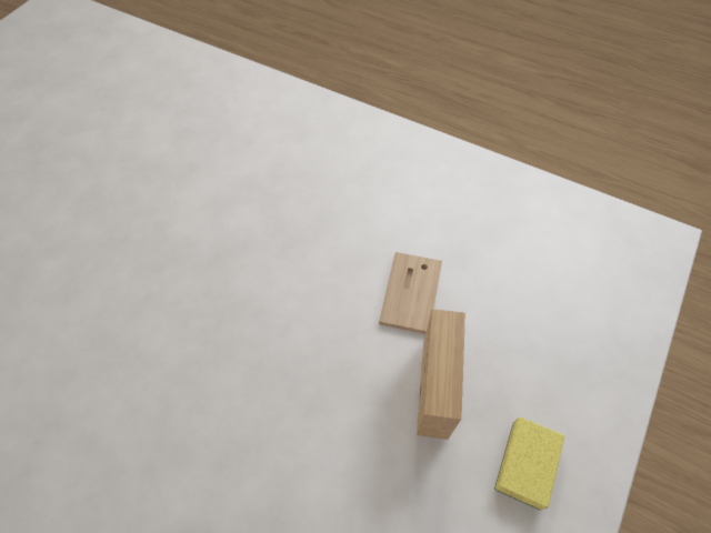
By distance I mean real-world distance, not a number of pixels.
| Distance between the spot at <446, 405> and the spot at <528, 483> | 14.6 centimetres |
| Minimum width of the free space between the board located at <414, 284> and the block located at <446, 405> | 1.1 centimetres |
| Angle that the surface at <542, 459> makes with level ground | 0° |
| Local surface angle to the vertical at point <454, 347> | 90° |
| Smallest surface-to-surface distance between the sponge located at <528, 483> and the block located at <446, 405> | 6.9 centimetres |
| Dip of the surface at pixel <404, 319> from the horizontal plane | 0° |
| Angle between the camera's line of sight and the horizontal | 60° |
